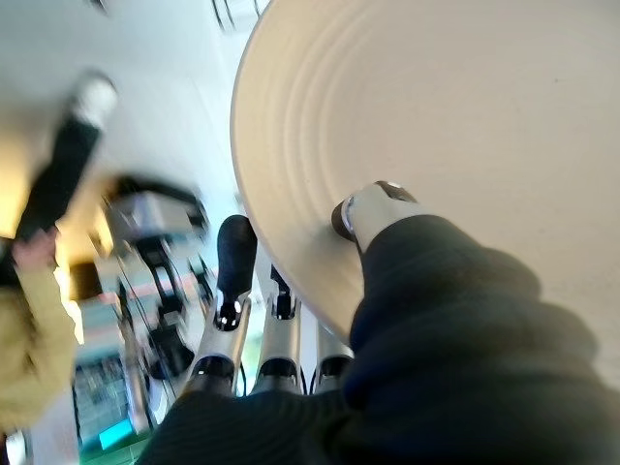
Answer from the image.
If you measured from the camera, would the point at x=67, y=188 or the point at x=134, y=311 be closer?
point at x=67, y=188
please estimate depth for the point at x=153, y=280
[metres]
1.44
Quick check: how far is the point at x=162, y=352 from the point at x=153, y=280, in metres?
0.36
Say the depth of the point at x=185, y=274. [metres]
1.50
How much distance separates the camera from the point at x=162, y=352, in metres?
1.25
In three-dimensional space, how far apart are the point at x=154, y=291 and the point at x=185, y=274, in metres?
0.16
